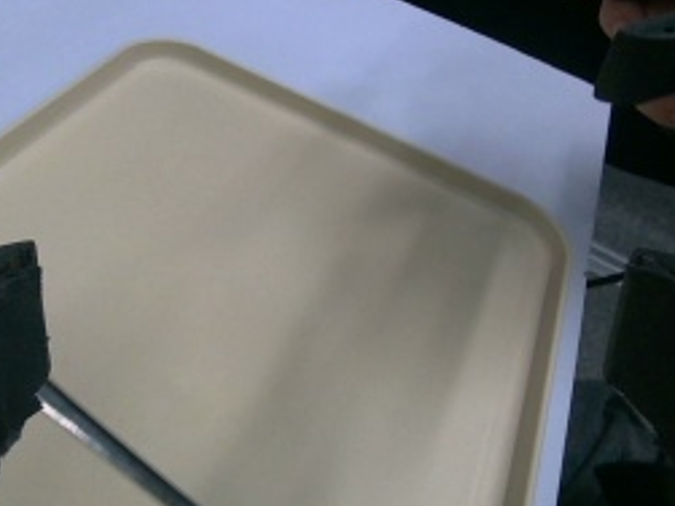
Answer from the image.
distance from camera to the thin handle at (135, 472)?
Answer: 19.2 cm
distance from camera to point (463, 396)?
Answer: 25.1 cm
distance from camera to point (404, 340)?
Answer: 26.0 cm
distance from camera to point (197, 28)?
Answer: 37.4 cm
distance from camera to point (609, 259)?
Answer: 136.7 cm
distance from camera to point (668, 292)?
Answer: 8.2 cm
